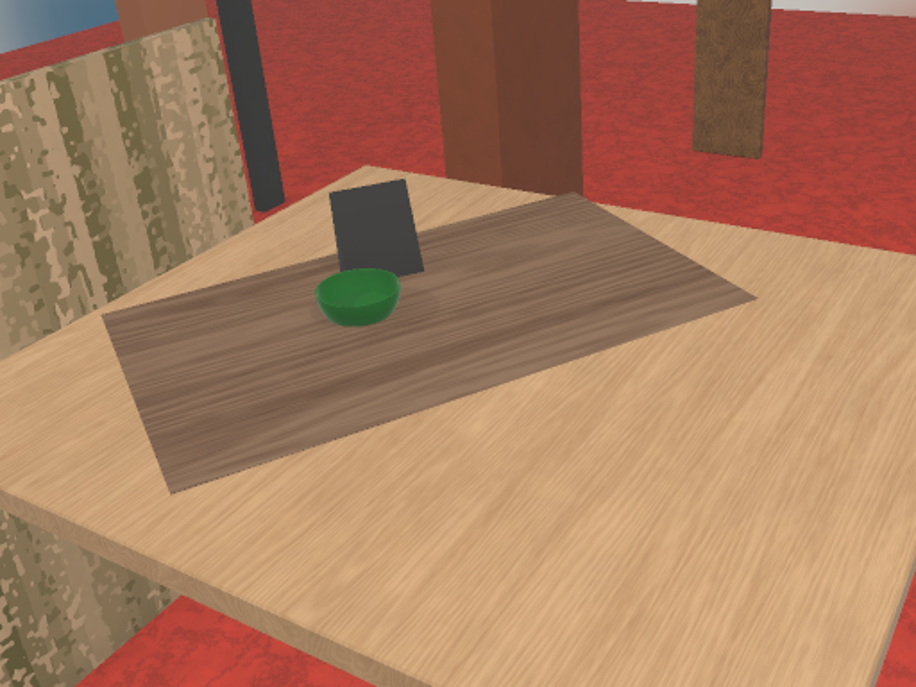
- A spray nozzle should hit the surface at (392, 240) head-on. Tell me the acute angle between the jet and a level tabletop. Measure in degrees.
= 24
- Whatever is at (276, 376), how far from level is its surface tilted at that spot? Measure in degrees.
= 0
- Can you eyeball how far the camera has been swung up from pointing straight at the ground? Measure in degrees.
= 60
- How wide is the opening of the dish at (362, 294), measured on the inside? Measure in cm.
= 9
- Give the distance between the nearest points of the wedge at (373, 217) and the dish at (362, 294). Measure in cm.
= 2
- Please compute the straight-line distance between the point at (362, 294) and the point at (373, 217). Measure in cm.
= 9
